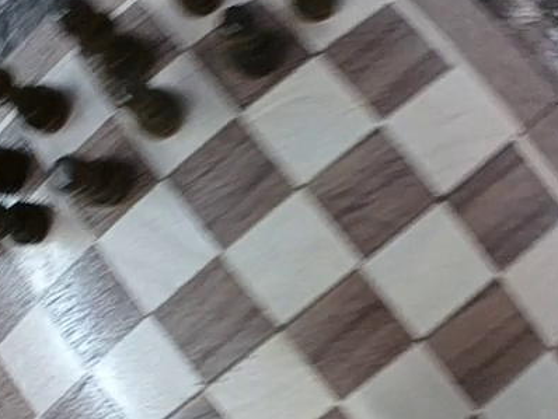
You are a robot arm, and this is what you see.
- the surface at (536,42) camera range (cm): 16
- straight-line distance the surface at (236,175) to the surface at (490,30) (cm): 9
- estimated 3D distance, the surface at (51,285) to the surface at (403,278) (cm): 12
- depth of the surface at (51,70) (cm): 16
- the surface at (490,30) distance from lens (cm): 14
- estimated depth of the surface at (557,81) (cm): 16
